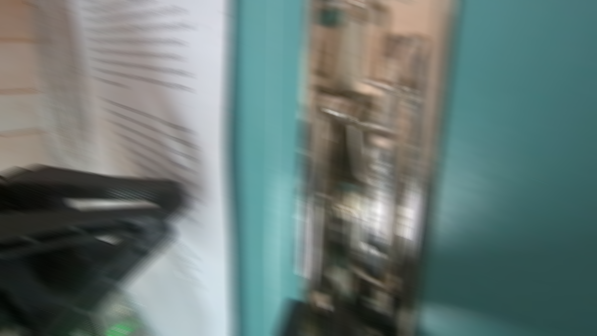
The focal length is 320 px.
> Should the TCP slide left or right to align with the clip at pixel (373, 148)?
right
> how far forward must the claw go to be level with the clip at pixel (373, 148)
0.4 inches
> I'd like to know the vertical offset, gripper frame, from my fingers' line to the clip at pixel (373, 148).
1.8 inches up
